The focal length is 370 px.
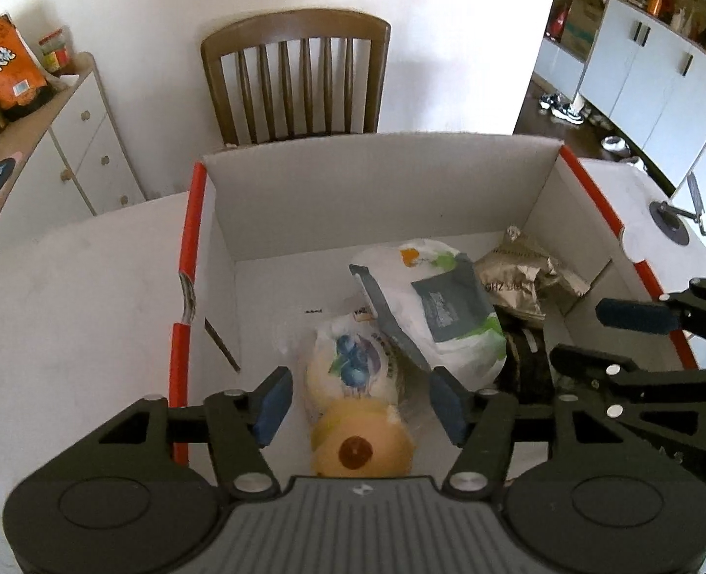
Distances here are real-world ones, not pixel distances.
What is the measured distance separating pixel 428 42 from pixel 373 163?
863 mm

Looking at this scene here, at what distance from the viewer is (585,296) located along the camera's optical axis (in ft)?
0.81

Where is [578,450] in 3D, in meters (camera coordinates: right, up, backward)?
(0.048, -0.035, -0.061)

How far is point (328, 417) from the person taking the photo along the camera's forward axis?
0.512 feet

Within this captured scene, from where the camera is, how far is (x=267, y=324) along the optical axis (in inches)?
10.62

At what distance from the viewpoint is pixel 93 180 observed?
0.64m

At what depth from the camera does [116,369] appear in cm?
24.2

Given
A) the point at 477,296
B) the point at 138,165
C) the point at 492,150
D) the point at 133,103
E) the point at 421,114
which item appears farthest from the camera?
the point at 421,114

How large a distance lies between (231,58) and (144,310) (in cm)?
73.7

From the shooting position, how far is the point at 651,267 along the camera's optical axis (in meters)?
0.32

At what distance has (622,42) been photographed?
4.452ft

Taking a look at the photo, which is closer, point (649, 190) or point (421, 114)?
point (649, 190)

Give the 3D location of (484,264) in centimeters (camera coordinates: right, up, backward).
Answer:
(9.9, 1.7, -26.5)

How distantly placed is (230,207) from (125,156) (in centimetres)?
90.9

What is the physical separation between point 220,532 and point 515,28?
1233 millimetres

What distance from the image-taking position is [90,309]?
270 millimetres

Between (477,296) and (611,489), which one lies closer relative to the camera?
(611,489)

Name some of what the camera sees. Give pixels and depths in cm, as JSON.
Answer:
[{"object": "yellow spotted squishy toy", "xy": [360, 443], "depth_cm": 13.2}, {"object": "blueberry-print bag", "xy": [351, 367], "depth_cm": 20.5}, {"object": "white cardboard box", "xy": [365, 196], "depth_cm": 26.6}, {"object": "wooden chair", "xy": [300, 24], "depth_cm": 70.1}]
